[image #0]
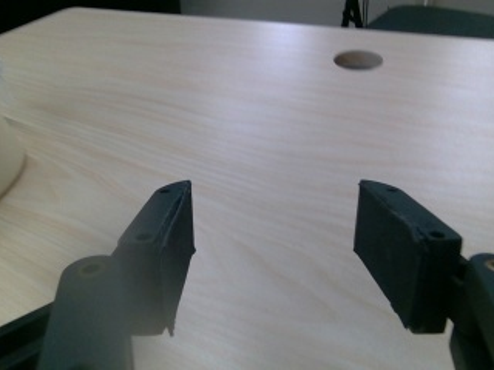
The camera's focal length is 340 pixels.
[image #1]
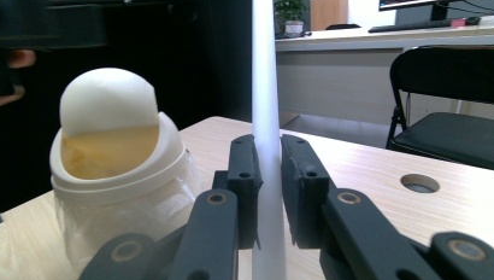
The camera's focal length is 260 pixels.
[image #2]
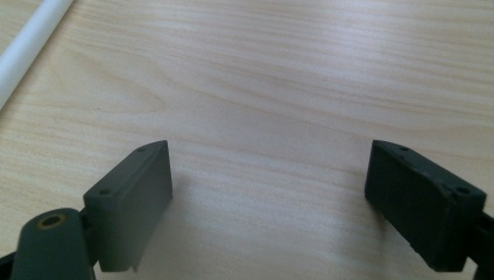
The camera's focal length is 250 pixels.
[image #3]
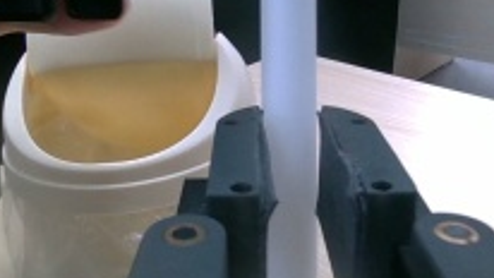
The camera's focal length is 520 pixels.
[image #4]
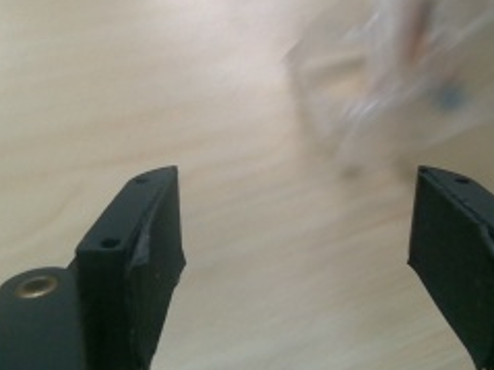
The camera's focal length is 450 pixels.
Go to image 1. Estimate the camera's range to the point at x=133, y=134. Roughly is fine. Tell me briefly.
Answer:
Maybe 261 millimetres.
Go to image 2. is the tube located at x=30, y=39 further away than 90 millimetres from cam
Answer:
yes
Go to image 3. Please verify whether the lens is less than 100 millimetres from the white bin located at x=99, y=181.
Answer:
no
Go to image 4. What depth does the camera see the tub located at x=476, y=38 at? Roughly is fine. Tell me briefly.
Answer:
I'd say 115 millimetres.
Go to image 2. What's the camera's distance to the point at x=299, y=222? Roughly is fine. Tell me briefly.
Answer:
Depth: 97 millimetres.
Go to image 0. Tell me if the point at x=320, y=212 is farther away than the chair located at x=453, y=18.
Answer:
no
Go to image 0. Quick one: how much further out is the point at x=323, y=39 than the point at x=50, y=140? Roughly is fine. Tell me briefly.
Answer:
Something like 102 millimetres.
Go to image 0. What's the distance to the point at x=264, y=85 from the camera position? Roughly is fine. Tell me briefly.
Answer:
Roughly 327 millimetres.
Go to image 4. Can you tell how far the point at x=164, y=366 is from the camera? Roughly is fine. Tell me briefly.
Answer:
148 millimetres or so.
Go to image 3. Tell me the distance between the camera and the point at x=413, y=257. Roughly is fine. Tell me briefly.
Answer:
Around 73 millimetres.
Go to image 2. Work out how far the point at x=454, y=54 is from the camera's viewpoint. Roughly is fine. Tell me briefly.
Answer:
That's 139 millimetres.
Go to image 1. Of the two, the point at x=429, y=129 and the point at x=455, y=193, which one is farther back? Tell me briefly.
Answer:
The point at x=429, y=129, I'd say.
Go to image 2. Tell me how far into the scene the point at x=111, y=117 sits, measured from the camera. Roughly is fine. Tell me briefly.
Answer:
It's about 120 millimetres away.
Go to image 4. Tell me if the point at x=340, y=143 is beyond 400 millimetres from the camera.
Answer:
no
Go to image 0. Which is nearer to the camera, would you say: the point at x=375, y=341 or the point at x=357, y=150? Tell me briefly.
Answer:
The point at x=375, y=341, by the look of it.
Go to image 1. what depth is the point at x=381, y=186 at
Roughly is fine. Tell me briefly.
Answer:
The camera is 396 millimetres from the point at x=381, y=186.
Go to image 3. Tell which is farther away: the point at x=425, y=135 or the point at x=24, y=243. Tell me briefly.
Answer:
the point at x=425, y=135
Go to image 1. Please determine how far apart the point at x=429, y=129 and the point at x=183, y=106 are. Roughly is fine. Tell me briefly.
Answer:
The distance is about 1070 millimetres.
